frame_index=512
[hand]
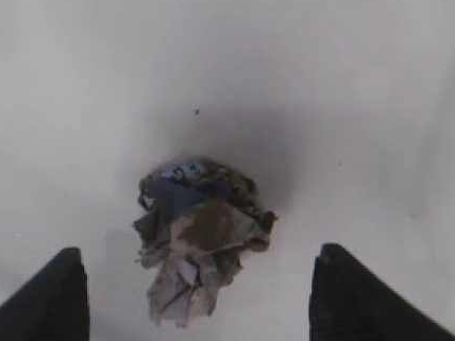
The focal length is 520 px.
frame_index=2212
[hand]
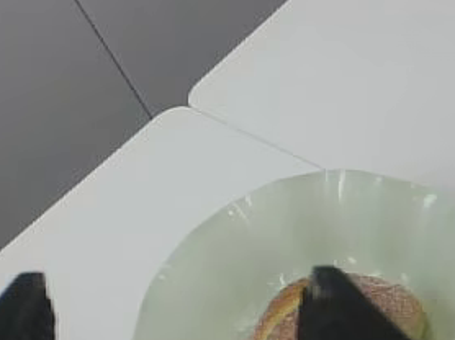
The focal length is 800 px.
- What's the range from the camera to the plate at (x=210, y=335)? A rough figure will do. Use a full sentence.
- As far as I can tell, the plate at (x=210, y=335) is 538 millimeters from the camera.
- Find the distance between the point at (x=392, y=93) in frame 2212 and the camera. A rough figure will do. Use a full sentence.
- Seen from the camera, the point at (x=392, y=93) in frame 2212 lies at a depth of 672 millimeters.
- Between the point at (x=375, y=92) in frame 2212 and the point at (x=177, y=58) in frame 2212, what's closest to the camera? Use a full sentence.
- Measured from the camera, the closer of the point at (x=375, y=92) in frame 2212 and the point at (x=177, y=58) in frame 2212 is the point at (x=375, y=92) in frame 2212.
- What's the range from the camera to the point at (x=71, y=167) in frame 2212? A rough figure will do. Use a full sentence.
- Along the camera's viewing axis, the point at (x=71, y=167) in frame 2212 is 1342 millimeters out.
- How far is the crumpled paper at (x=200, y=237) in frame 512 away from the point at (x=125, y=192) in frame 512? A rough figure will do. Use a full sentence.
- The Euclidean distance from the crumpled paper at (x=200, y=237) in frame 512 to the point at (x=125, y=192) in frame 512 measures 30 millimeters.
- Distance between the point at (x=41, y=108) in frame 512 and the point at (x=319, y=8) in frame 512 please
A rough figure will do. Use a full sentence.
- The point at (x=41, y=108) in frame 512 and the point at (x=319, y=8) in frame 512 sit about 76 millimeters from each other.
